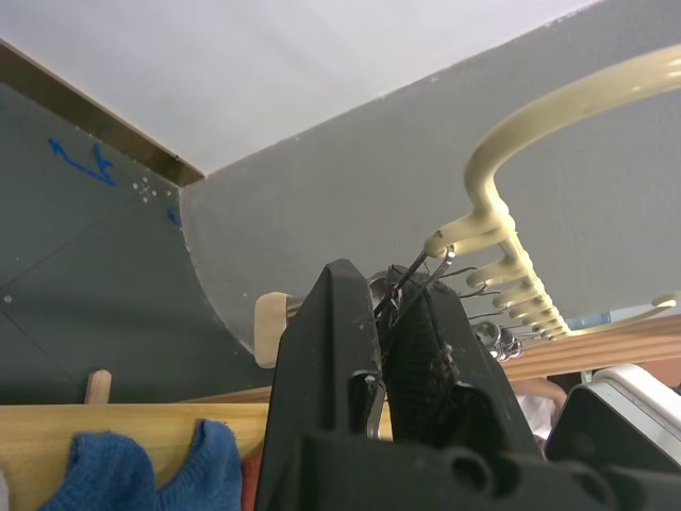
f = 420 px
the spot at [166, 468] to the spot at [228, 430] straight line (centimeters):
5.0
line length the spot at [430, 422] to the spot at [29, 466] (centimeters):
22.1
range to the spot at [616, 236] (centimeters):
66.6
the spot at [352, 492] camera depth (centimeters):
4.5
range to the spot at [209, 414] (centimeters):
29.1
the spot at [352, 492] → the spot at [209, 414] length (centimeters):
27.6
estimated depth of the spot at [166, 468] (centimeters):
24.8
